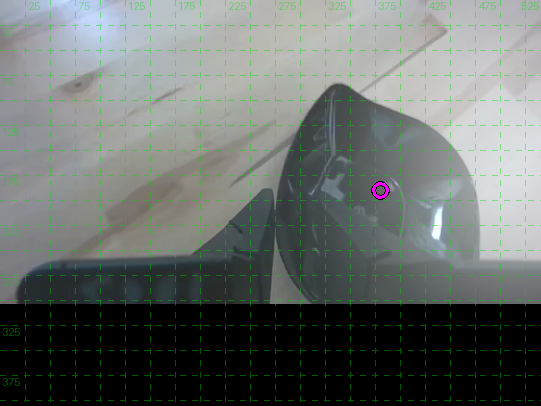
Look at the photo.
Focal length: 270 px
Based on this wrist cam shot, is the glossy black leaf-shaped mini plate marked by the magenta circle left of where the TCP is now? No.
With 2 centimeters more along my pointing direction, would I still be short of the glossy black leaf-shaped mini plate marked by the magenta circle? No.
